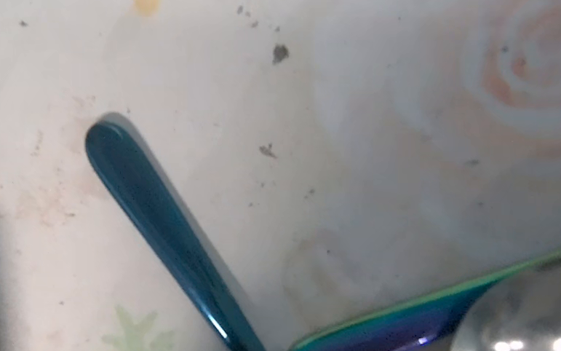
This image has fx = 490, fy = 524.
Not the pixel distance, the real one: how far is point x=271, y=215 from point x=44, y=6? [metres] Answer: approx 0.071 m
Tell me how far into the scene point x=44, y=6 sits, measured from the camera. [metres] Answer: Around 0.113 m.
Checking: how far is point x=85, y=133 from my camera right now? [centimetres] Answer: 11.2 cm, roughly.
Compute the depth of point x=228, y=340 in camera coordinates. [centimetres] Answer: 11.1 cm.
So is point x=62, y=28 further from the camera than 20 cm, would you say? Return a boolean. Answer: False
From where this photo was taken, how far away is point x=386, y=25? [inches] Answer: Somewhere near 4.6 in.
